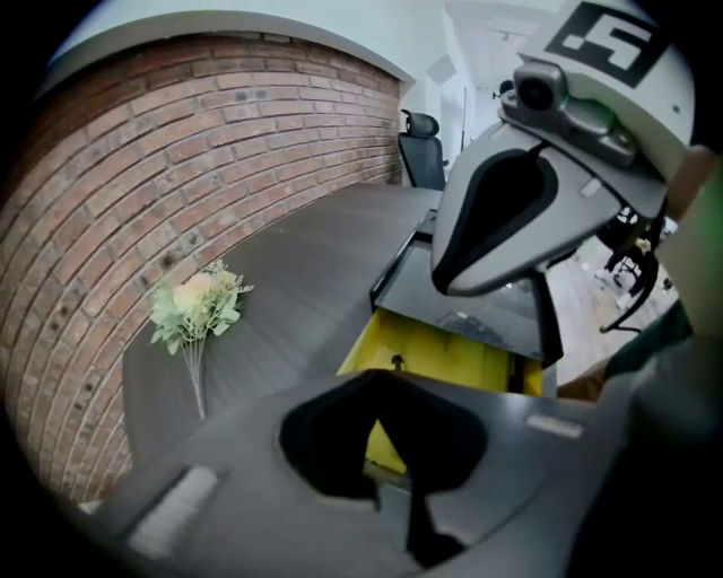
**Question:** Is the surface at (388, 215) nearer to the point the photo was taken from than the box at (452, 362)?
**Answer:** no

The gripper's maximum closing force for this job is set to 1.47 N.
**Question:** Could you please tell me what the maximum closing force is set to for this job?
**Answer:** The maximum closing force is set to 1.47 N.

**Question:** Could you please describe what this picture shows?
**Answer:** A wrist or gripper camera looks over a dark table beside a brick wall, with a bunch of artificial-looking flowers, a yellow and black container, and grey gripper parts in view.

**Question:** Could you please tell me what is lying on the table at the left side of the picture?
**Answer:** A bunch of pale flowers with green leaves

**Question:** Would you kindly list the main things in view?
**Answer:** Brick wall, dark table, flowers, yellow and black container, office chair, grey gripper parts

